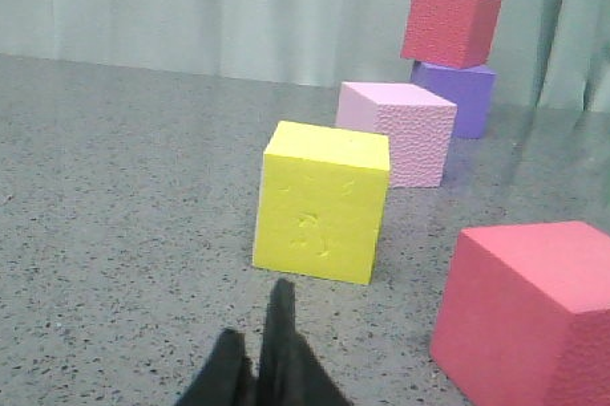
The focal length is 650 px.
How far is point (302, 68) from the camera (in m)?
0.73
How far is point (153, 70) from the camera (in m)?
0.72
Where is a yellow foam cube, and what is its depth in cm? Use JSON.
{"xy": [324, 174], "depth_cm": 30.3}
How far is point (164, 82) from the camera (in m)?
0.68
